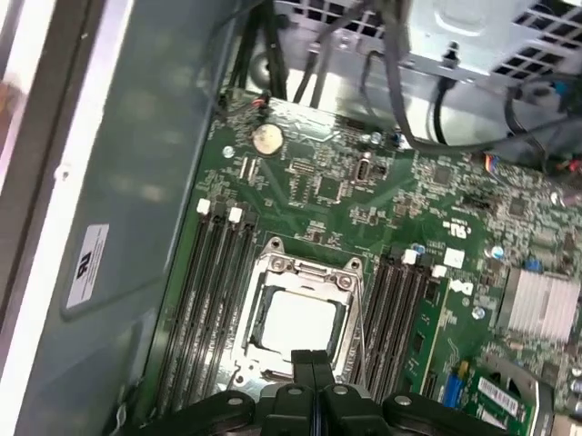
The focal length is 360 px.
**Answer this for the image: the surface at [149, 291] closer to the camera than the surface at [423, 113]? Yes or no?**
Yes.

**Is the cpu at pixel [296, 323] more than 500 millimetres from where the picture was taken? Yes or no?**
No.

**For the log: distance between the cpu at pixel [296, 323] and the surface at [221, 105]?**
151 millimetres.

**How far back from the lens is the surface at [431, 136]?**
262 millimetres.

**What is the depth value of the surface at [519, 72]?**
249 millimetres.

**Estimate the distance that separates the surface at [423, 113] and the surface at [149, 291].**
223 millimetres.

